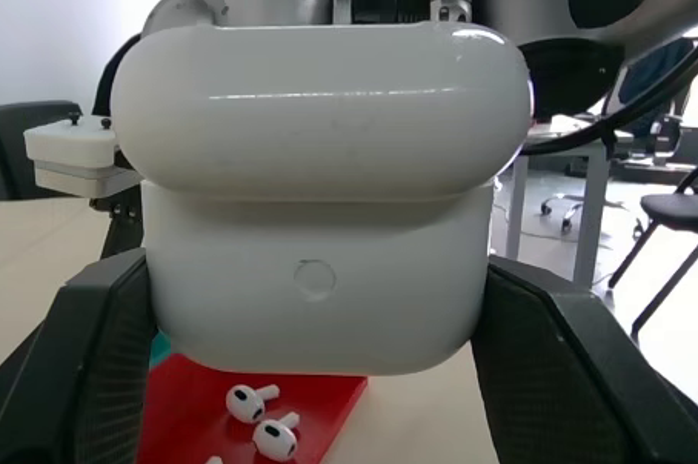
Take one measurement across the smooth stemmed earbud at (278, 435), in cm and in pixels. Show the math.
True span: about 1.8 cm
Endpoints: (254, 433), (296, 438)
Span in the image = sqrt((296 - 254)^2 + (438 - 433)^2) = 42 px
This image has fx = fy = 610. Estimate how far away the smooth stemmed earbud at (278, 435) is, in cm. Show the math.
Distance from the camera = focal length * true span / span in the image = 610 * 1.8 / 42 = 26.1 cm
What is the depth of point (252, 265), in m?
0.09
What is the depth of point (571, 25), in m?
0.25
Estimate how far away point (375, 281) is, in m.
0.08
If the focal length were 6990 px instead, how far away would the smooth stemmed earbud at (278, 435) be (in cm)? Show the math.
Distance from the camera = focal length * true span / span in the image = 6990 * 1.8 / 42 = 299.6 cm
